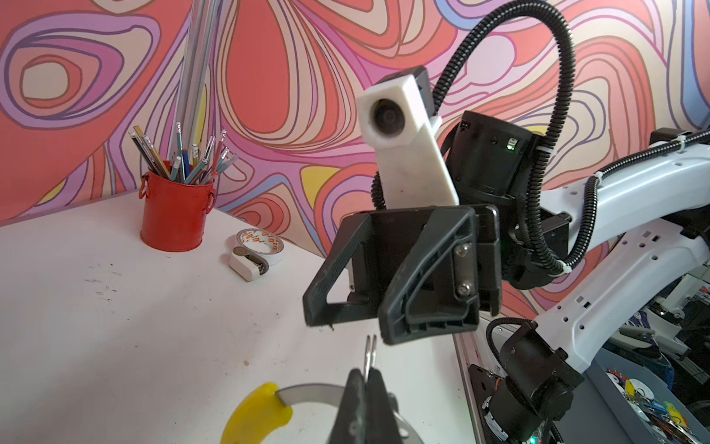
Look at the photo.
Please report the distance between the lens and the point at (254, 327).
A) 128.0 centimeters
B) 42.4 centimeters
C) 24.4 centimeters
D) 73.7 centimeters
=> B
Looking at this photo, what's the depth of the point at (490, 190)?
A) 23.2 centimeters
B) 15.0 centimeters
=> A
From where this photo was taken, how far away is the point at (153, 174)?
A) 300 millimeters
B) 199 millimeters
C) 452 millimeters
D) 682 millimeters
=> C
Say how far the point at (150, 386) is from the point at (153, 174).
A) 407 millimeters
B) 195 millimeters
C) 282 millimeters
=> C
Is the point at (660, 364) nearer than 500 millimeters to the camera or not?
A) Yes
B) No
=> B
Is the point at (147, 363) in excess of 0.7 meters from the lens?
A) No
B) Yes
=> A
